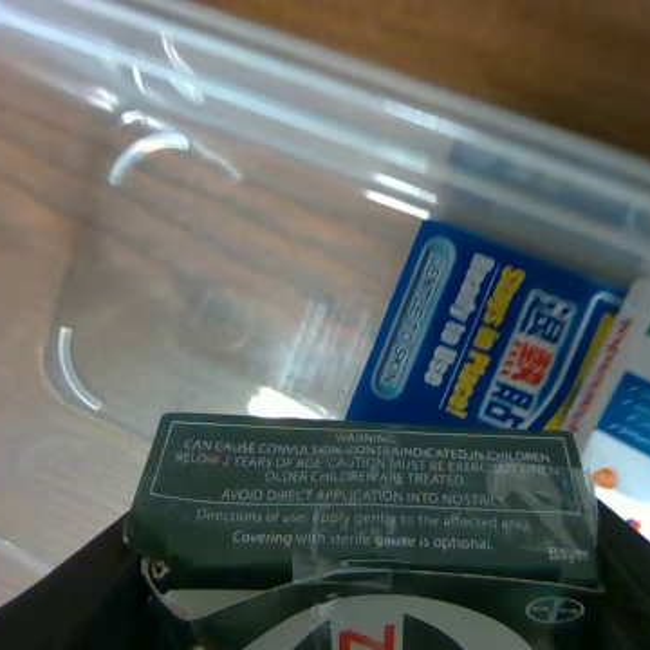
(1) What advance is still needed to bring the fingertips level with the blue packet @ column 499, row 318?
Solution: 7 centimeters
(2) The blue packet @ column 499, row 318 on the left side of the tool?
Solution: no
